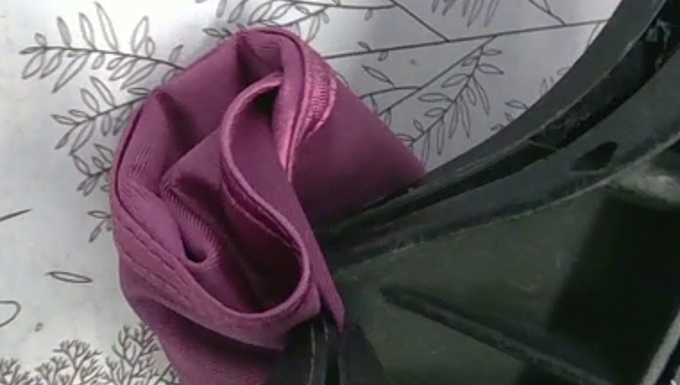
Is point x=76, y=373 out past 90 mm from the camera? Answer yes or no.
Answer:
Yes
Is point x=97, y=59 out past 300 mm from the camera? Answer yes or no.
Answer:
No
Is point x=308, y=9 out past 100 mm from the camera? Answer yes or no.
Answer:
Yes
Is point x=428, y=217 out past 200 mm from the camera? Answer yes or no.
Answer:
No
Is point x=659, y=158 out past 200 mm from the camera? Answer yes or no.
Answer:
No
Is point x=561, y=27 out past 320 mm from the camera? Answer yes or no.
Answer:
No
